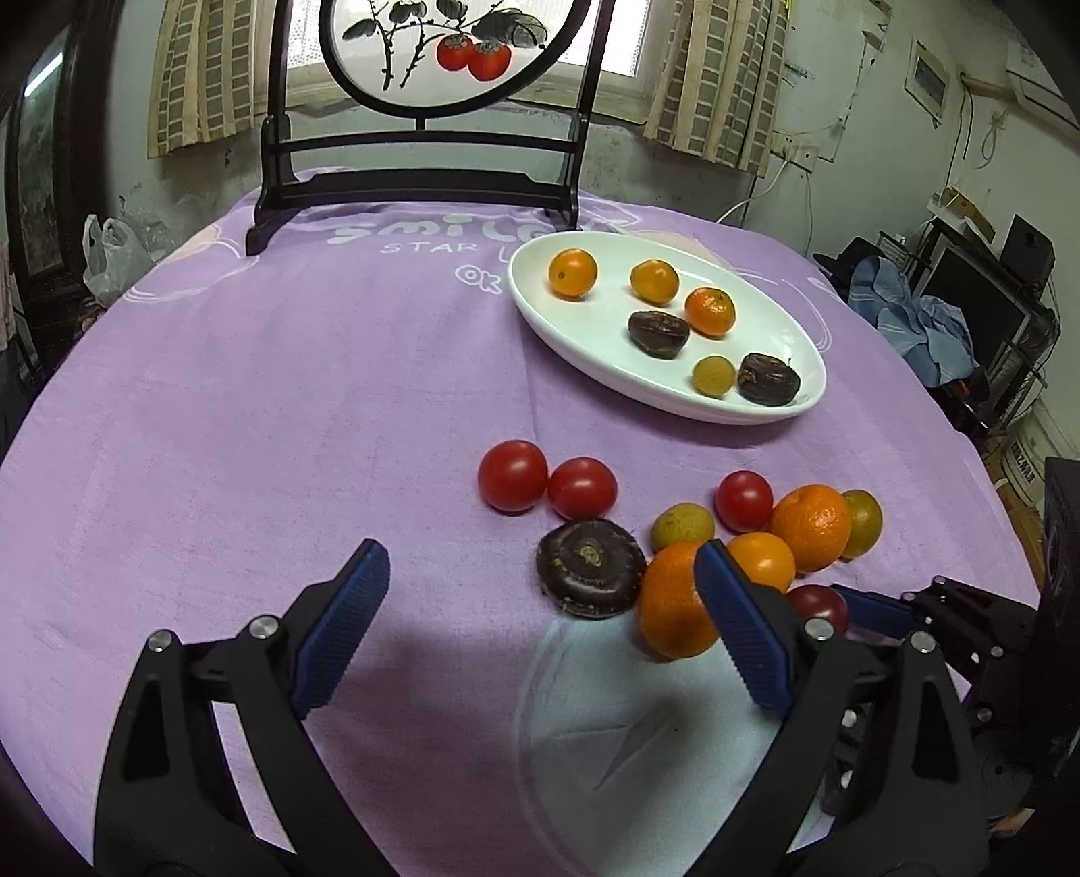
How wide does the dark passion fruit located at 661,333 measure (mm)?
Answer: 41 millimetres wide.
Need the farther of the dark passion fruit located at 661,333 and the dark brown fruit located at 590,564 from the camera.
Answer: the dark passion fruit
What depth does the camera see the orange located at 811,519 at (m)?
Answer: Looks like 0.156 metres.
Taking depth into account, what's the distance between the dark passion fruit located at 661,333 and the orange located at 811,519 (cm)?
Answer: I'd say 15.3 centimetres.
